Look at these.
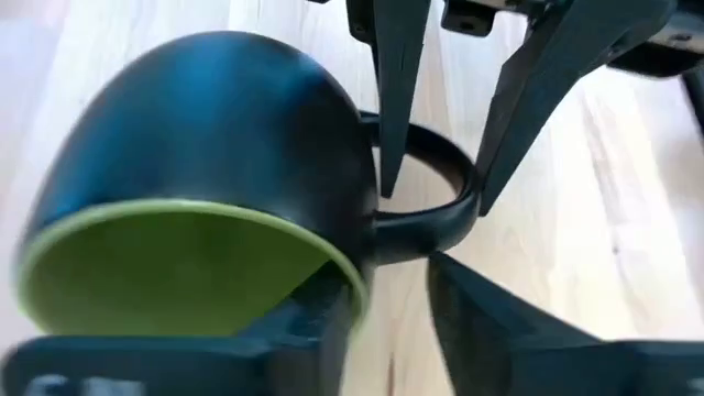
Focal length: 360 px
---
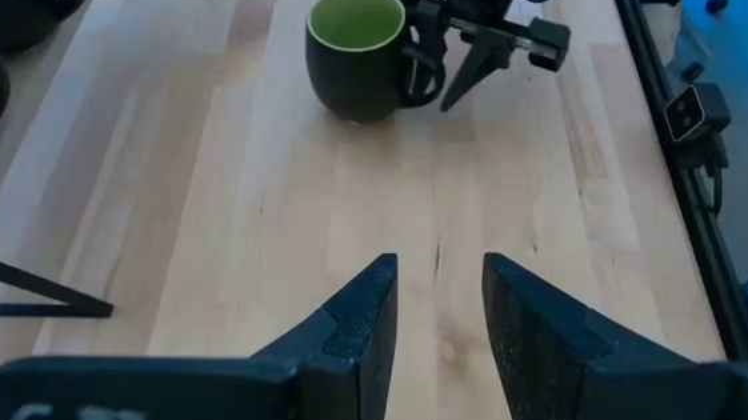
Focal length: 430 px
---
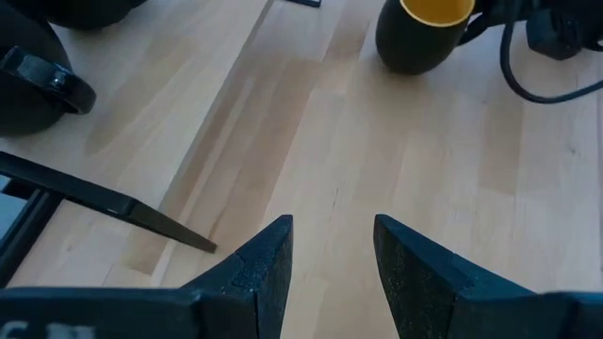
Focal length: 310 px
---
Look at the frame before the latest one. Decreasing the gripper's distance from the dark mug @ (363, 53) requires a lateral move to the left.
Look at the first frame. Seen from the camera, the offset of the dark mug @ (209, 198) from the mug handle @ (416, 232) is 0.046 m left, 0.009 m up and 0.032 m back.
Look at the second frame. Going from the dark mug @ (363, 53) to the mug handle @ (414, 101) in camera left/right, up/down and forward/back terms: 0.044 m right, 0.027 m down and 0.053 m forward.
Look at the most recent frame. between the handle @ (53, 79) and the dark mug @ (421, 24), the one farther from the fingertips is the dark mug.
